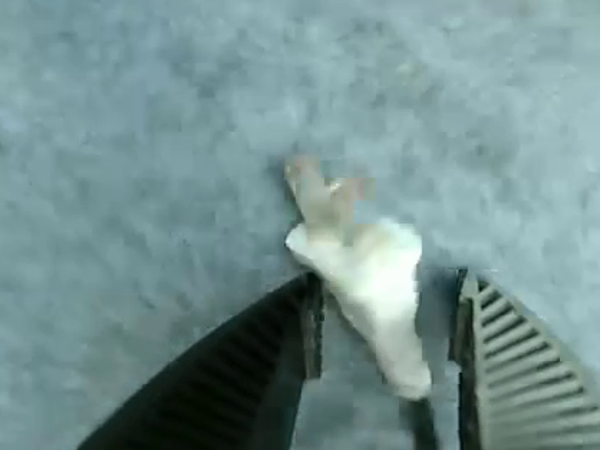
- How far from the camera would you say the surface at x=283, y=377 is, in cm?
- Somewhere near 10.8 centimetres.
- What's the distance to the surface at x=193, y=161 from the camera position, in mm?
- Depth: 111 millimetres.
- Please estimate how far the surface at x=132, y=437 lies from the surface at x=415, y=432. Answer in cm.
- About 6.8 centimetres.
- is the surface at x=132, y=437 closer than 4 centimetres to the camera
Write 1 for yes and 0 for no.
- 0
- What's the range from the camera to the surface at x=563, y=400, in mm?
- About 90 millimetres.
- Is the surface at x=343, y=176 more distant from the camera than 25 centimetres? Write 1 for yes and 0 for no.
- 0
